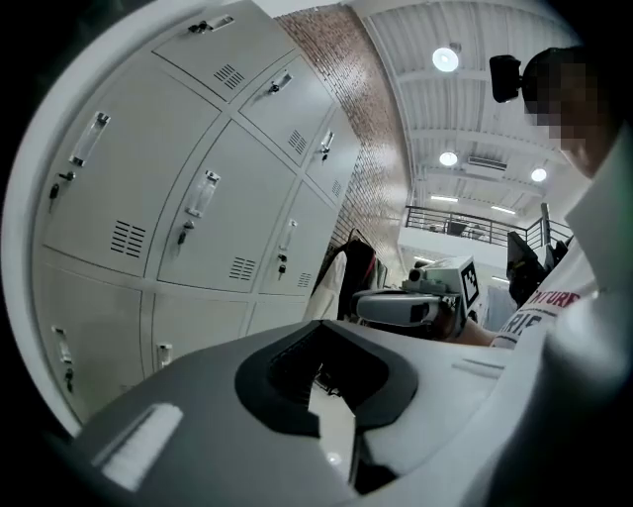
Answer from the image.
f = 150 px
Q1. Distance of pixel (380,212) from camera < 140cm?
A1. No.

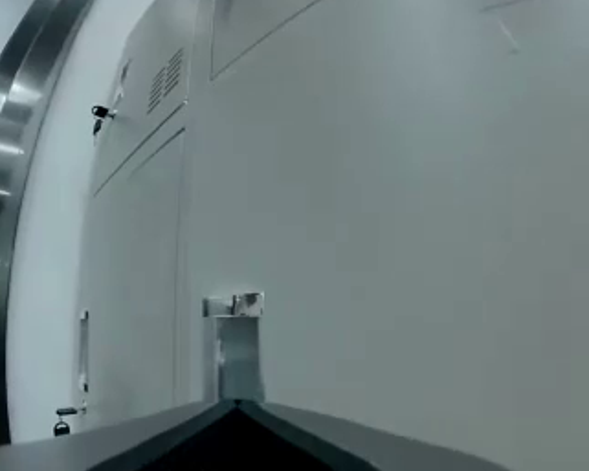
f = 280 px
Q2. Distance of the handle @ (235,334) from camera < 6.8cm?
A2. No.

